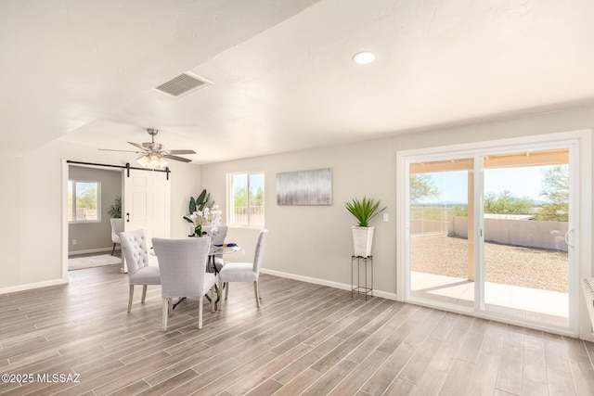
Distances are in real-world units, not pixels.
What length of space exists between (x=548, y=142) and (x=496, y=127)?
521 millimetres

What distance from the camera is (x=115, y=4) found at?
1130 millimetres

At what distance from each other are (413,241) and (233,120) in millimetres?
3011

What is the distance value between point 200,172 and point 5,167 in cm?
343

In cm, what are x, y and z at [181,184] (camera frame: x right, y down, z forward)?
(-272, -33, 669)

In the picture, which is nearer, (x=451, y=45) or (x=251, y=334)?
(x=451, y=45)

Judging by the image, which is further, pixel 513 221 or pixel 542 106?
pixel 513 221

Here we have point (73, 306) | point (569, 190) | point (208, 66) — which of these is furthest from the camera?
point (73, 306)

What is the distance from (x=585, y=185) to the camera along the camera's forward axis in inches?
114

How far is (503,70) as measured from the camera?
2.11 m

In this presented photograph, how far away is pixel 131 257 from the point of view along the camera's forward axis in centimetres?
359

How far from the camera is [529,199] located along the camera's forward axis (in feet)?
10.9

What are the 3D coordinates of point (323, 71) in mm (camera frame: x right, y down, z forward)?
(199, -951, 2145)

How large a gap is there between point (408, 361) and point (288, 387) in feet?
3.64

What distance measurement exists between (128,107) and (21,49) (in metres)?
1.52

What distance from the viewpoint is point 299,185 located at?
5246 millimetres

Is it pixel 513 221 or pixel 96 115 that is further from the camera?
pixel 513 221

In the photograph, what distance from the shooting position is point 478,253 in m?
3.58

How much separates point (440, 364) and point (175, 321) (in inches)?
110

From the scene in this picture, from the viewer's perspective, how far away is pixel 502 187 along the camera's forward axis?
346 centimetres

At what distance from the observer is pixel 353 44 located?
1.76m

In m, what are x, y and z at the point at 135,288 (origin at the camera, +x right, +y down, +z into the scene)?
(-2.52, 1.42, 4.46)

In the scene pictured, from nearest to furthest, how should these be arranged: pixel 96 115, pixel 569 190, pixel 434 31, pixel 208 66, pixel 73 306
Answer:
pixel 434 31 < pixel 208 66 < pixel 96 115 < pixel 569 190 < pixel 73 306
